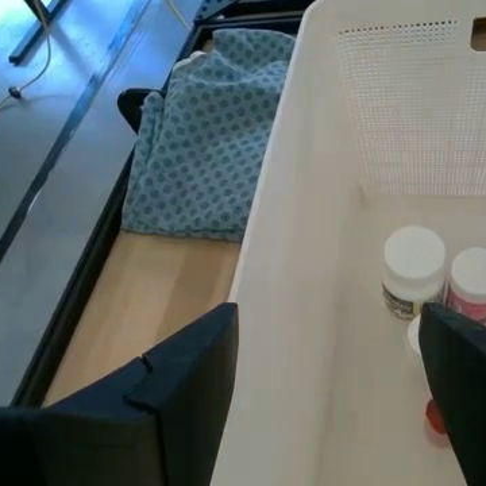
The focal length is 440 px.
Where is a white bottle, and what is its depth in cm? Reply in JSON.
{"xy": [413, 269], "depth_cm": 31.6}
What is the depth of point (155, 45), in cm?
240.9
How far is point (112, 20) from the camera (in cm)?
265.0
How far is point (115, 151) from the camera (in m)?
2.039
